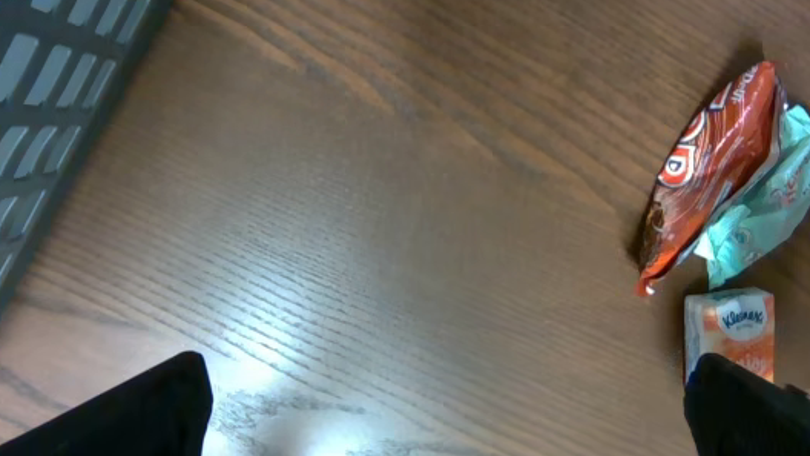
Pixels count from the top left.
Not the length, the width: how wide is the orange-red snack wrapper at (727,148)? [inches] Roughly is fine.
2 inches
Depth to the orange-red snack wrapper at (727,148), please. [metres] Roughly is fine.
0.31 metres
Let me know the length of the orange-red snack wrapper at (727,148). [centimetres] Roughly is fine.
12 centimetres
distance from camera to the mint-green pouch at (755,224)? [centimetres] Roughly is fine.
30 centimetres
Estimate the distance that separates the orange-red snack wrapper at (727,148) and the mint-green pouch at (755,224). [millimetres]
50 millimetres
